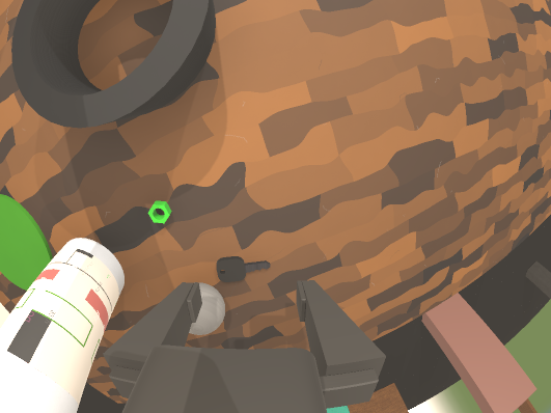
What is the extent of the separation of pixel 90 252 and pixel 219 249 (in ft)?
0.316

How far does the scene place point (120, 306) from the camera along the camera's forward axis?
18.5 centimetres

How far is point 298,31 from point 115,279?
0.207 meters

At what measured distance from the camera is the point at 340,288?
0.700ft

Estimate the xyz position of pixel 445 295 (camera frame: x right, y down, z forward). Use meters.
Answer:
(0.214, 0.108, 0.257)

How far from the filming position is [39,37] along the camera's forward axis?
0.222 ft

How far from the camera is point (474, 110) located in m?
0.164

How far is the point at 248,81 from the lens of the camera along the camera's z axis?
136 mm

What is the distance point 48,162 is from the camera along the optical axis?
128 mm

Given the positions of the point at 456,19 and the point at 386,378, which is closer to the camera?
the point at 456,19

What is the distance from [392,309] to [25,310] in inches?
12.36

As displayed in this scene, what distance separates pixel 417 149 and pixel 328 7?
11.9 centimetres

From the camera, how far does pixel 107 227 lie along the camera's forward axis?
6.13 inches

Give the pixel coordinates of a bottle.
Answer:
(45, 356)

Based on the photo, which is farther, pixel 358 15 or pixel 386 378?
pixel 386 378

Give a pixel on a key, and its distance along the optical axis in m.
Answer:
(237, 268), 0.182 m

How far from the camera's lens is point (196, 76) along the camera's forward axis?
0.129 meters

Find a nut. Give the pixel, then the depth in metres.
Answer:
(158, 216), 0.157 metres

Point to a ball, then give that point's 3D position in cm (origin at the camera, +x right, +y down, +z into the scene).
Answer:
(209, 311), at (-4.4, 7.0, 15.7)

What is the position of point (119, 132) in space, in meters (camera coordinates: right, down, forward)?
(-0.096, -0.047, 0.133)

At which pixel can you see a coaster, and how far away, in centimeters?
[14,240], 13.8 centimeters
